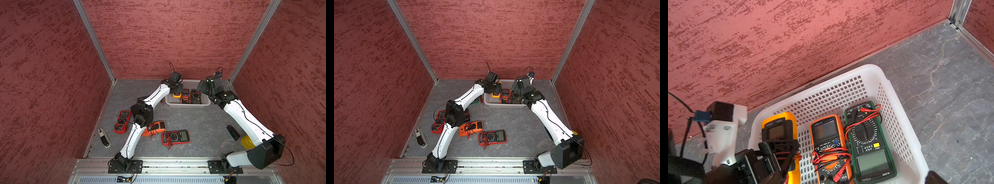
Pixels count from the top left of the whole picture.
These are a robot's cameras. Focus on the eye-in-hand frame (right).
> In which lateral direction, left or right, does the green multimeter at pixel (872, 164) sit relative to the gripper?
Right
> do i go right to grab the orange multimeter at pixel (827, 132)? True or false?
False
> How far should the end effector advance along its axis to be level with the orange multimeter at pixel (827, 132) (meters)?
0.229 meters
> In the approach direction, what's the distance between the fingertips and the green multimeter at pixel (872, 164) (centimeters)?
16.6 centimeters
